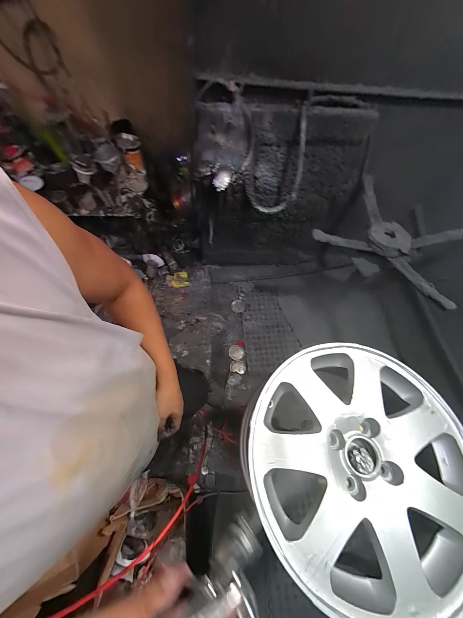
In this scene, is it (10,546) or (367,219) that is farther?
(367,219)

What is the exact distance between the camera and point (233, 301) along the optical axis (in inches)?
63.77

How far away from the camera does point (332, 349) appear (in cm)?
48.3

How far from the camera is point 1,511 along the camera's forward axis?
0.176 m

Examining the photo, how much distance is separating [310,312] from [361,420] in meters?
1.284

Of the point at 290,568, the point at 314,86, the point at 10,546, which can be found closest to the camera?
the point at 10,546

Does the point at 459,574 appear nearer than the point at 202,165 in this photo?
Yes

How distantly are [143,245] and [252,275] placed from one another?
2.690 ft

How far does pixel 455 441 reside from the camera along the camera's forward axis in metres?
0.423

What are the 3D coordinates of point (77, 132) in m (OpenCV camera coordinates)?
(-0.851, -0.973, 1.234)

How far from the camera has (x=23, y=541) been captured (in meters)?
0.201

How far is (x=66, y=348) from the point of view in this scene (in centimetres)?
20.7

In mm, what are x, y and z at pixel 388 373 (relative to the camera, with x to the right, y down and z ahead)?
(342, 140, 487)

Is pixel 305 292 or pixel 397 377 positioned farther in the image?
pixel 305 292

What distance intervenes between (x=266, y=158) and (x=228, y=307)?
35.96 inches

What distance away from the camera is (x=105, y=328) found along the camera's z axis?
0.844 ft

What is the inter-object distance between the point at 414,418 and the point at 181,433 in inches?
45.59

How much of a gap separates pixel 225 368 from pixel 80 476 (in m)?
1.191

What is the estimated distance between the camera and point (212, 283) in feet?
5.590

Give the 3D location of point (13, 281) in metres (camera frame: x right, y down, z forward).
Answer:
(-0.164, -0.021, 0.168)

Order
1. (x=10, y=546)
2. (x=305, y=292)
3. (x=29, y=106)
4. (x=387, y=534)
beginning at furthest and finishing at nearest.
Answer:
(x=305, y=292), (x=29, y=106), (x=387, y=534), (x=10, y=546)

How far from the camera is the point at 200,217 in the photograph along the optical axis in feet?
4.138

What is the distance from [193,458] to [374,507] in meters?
1.076
